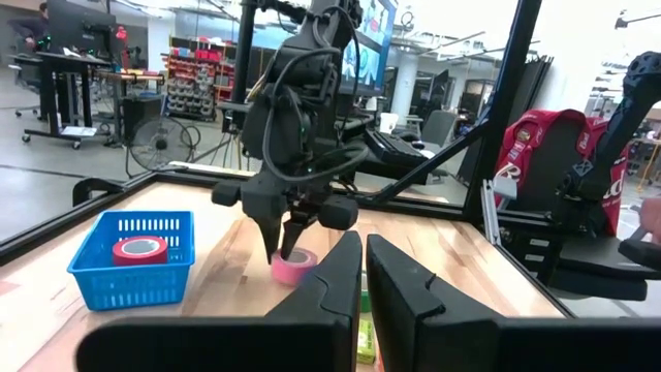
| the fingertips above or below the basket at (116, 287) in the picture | above |
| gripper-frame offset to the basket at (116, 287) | 9.7 inches left, 6.5 inches down, 8.0 inches forward |
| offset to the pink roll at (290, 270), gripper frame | 2.8 inches left, 8.0 inches down, 11.7 inches forward |
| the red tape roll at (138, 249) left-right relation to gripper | left |
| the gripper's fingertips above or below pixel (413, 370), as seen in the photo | above |
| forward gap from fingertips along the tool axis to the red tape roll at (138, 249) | 11.4 inches |
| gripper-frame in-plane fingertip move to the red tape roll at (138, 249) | 10.6 inches left, 6.6 inches down |
